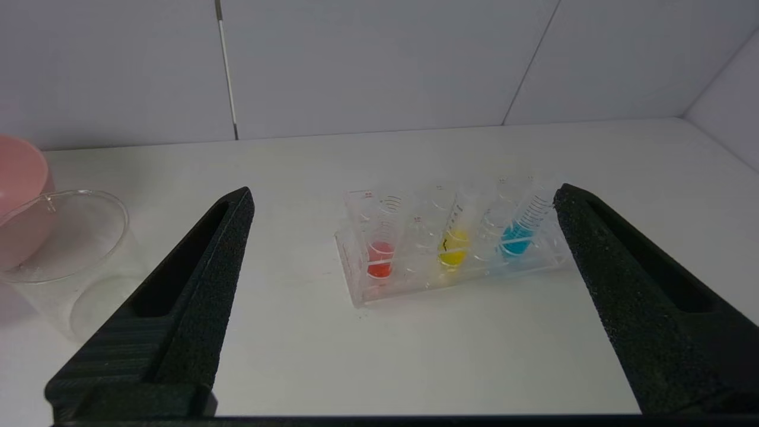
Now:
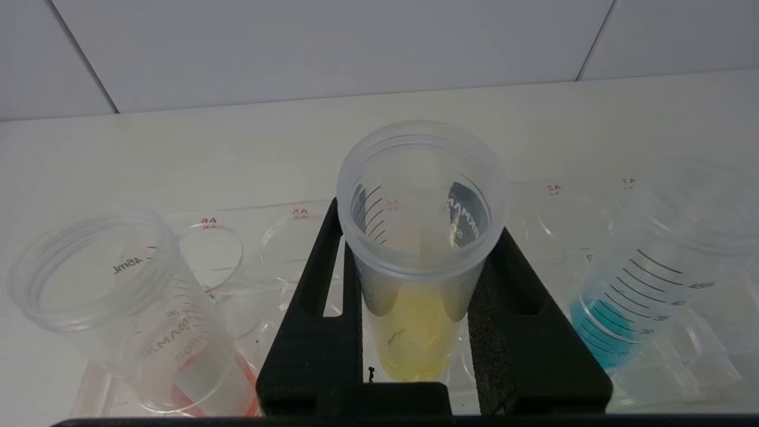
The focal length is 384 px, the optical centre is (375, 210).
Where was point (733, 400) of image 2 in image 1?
[549, 261]
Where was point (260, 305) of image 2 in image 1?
[337, 240]
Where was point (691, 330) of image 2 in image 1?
[534, 237]
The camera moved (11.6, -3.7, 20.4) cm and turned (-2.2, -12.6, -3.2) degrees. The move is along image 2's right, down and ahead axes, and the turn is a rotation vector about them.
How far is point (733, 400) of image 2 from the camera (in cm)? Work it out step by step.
Same point in image 1: (549, 261)
Lens distortion: small
Without the rotation = (549, 261) rotated by (2.2, 12.6, 3.2) degrees = (659, 265)
Shift in y = 265 - 400 = -135 px
Pixels from centre = 265 - 210 = 55 px
Depth = (focal length × move down - pixels from centre × move ahead) / shift = (384 × (-3.7) - 55 × 20.4) / (-135) = (-1420.8 - 1122) / (-135) = -2542.8 / (-135) = 18.8 cm
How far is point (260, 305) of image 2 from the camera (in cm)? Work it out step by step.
Same point in image 1: (337, 240)
Lens distortion: small
Without the rotation = (337, 240) rotated by (2.2, 12.6, 3.2) degrees = (421, 225)
Shift in x = 421 - 260 = 161 px
Pixels from centre = 421 - 375 = 46 px
Depth = (focal length × move right - pixels from centre × move ahead) / shift = (384 × 11.6 - 46 × 20.4) / 161 = (4454.4 - 938.4) / 161 = 3516 / 161 = 21.8 cm
